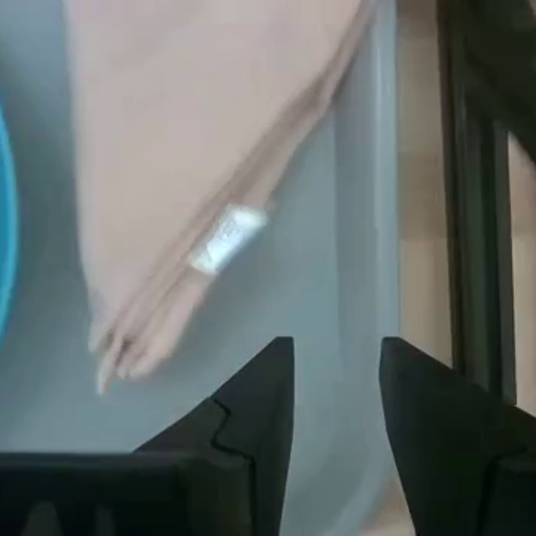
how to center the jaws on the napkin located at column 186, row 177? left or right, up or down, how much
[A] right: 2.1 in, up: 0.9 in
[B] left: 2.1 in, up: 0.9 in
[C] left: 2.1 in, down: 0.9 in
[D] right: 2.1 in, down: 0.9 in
[B] left: 2.1 in, up: 0.9 in

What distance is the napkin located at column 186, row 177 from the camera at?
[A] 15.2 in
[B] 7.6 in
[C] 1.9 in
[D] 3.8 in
[B] 7.6 in

